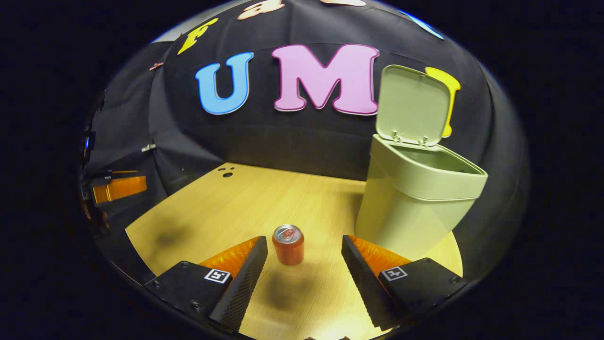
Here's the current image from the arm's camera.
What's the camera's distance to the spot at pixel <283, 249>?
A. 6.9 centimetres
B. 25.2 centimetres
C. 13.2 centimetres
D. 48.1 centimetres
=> B
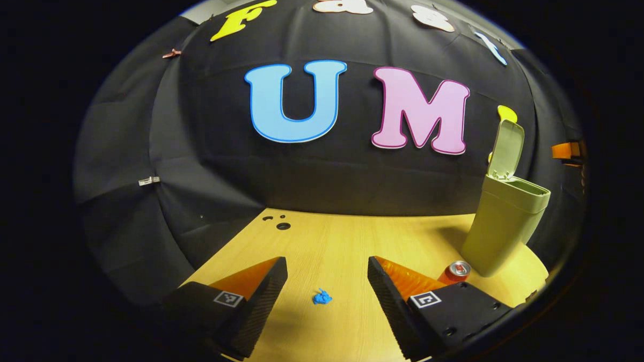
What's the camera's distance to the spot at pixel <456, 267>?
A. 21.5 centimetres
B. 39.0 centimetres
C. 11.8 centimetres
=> A
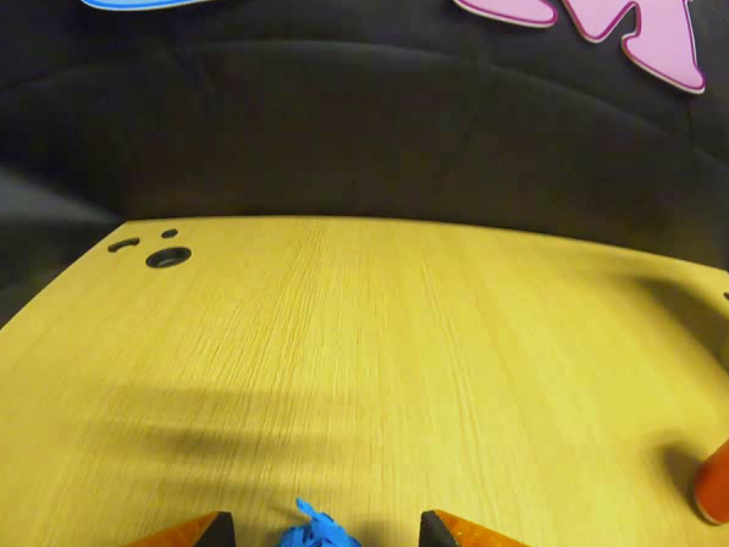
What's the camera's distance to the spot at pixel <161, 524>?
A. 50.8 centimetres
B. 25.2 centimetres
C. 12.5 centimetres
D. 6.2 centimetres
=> C
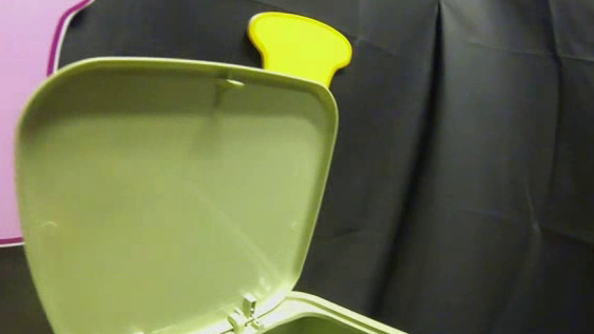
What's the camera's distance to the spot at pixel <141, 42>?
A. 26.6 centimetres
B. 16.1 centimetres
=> A
